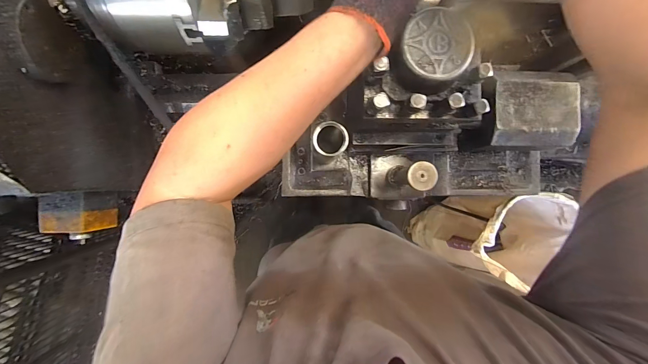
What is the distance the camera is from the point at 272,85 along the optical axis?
0.807ft

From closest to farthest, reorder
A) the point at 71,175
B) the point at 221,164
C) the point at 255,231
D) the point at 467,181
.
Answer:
the point at 221,164, the point at 71,175, the point at 467,181, the point at 255,231

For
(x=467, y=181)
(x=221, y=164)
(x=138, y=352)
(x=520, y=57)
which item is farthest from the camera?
(x=520, y=57)

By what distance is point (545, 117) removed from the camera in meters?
0.471

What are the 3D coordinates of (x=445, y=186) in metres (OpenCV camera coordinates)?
(0.223, 0.009, 0.562)

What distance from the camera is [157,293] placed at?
215 millimetres

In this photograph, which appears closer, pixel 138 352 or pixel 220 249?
pixel 138 352

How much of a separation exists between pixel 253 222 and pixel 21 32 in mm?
1202

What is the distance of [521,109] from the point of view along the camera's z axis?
0.469 meters

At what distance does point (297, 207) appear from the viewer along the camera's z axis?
1.391 metres

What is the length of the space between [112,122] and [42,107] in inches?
4.43

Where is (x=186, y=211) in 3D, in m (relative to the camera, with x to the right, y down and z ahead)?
(-0.110, 0.023, 0.245)

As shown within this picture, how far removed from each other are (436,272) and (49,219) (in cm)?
54.9

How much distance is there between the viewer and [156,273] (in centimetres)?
22.1

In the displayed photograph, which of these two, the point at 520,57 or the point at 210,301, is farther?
the point at 520,57

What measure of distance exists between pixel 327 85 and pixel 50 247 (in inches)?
50.90

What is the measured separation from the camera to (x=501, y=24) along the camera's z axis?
64.3cm

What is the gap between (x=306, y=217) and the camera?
140.2 cm

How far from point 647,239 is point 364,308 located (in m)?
0.190

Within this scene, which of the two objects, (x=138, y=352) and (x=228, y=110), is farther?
(x=228, y=110)

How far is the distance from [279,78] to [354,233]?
243 millimetres

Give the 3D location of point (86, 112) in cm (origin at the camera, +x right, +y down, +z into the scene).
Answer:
(-33.8, -9.9, 43.7)

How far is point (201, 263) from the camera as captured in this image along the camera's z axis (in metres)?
0.234
